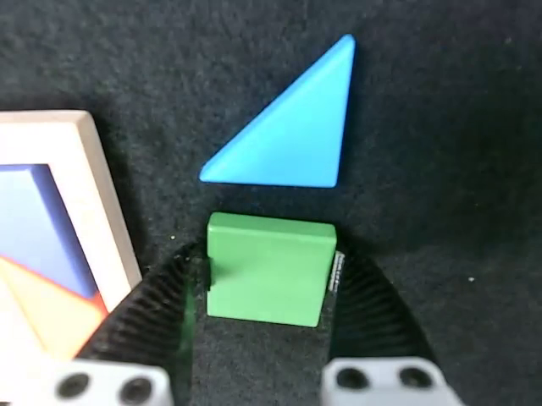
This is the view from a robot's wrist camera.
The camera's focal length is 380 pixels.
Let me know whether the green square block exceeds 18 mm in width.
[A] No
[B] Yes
B
